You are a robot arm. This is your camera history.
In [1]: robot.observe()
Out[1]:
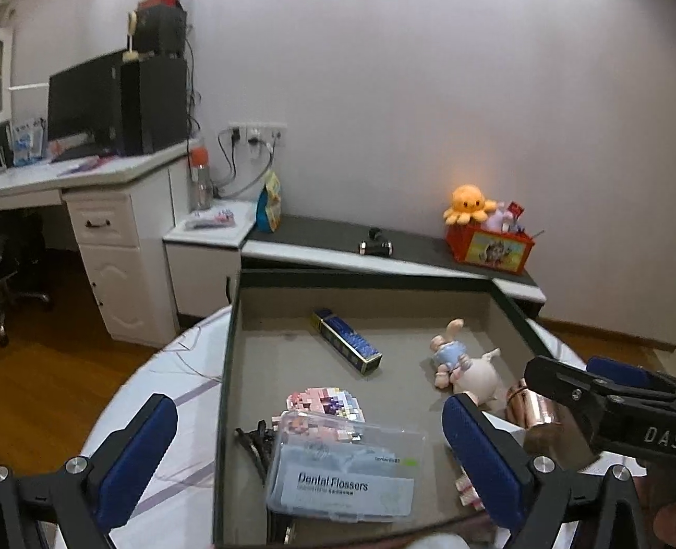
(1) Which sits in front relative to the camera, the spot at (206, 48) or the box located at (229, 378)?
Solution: box located at (229, 378)
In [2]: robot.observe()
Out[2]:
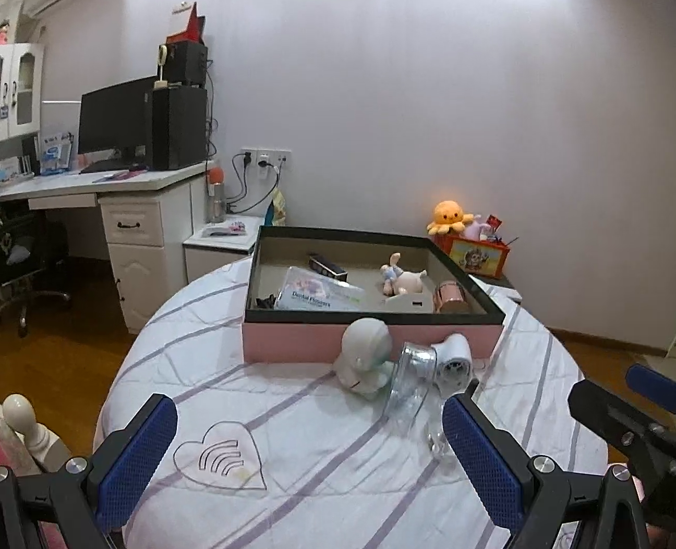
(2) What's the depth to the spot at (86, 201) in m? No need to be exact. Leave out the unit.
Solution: 0.99
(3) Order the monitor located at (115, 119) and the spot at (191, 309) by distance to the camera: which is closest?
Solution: spot at (191, 309)
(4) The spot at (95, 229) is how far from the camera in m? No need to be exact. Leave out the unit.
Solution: 1.64
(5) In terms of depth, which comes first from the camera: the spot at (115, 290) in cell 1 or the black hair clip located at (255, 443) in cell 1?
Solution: black hair clip located at (255, 443) in cell 1
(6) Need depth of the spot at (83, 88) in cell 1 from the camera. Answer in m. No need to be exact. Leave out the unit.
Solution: 0.89
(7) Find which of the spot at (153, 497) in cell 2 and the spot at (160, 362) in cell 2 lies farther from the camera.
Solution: spot at (160, 362) in cell 2
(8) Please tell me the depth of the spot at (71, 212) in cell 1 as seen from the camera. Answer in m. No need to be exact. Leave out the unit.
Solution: 0.80
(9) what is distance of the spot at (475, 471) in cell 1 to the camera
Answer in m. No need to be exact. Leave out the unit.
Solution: 0.08
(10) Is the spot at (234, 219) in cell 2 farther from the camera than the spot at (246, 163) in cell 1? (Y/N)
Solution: Y
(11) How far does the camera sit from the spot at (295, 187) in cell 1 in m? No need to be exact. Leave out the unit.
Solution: 1.32
